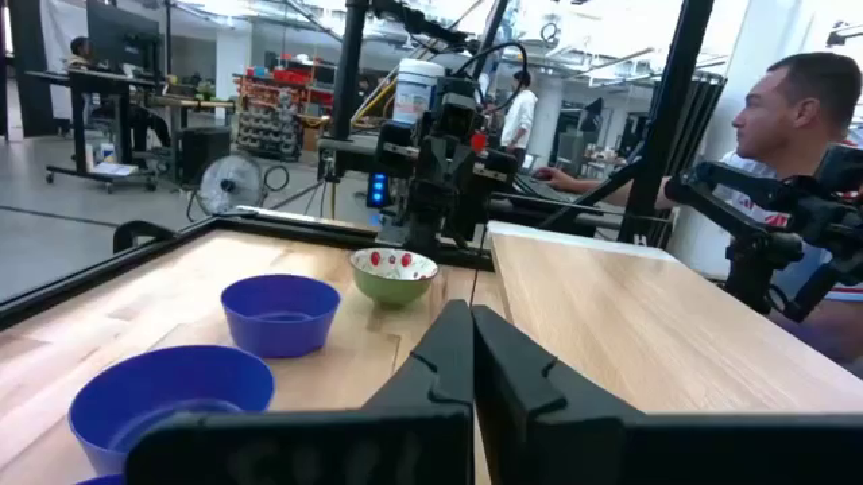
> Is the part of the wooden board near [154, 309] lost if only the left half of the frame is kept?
no
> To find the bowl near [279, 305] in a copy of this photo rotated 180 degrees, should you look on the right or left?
right
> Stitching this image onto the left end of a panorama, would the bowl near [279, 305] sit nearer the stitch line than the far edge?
no
